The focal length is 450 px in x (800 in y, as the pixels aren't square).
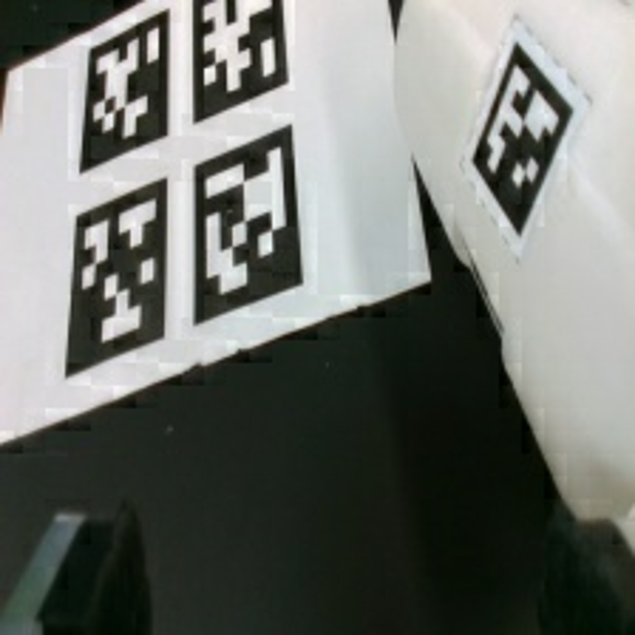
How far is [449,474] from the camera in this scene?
0.513ft

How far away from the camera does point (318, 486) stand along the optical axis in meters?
0.165

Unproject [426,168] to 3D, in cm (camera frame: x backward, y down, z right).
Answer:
(-15.0, -2.7, 3.5)

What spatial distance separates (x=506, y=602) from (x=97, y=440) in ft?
0.527

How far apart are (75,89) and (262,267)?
132 millimetres

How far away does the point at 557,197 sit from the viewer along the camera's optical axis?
104 mm

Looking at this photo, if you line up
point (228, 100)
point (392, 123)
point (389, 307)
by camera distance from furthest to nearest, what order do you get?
point (228, 100)
point (392, 123)
point (389, 307)

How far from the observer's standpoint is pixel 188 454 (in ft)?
0.585

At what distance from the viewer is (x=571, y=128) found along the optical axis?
102 millimetres

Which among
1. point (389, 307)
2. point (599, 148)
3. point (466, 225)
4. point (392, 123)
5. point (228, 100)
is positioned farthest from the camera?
point (228, 100)

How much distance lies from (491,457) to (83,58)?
0.775 ft

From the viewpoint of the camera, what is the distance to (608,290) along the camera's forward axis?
94 millimetres

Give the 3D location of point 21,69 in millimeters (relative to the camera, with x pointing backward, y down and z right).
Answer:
(-256, -78, -172)

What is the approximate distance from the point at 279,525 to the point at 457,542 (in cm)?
6.3

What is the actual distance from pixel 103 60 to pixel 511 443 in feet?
0.747

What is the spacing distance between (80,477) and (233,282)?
0.253ft

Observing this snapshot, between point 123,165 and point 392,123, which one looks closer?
point 392,123

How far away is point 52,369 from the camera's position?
201mm

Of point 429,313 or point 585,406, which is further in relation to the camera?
point 429,313

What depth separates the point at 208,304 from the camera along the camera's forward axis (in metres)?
0.192

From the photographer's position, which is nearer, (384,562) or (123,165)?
(384,562)

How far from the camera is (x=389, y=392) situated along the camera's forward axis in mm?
167

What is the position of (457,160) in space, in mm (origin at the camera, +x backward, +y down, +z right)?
(-130, -25, 39)
